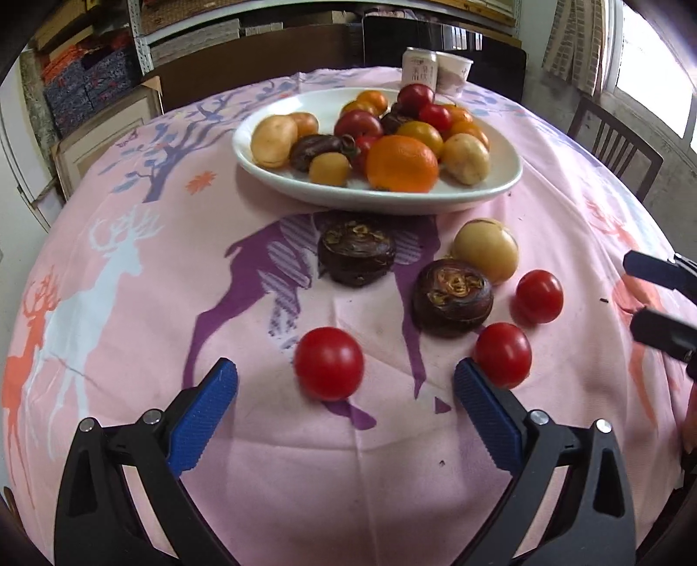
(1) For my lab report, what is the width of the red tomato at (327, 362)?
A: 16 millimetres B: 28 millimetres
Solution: B
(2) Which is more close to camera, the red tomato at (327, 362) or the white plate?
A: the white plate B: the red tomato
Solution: B
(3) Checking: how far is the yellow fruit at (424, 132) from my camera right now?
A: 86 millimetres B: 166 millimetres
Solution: B
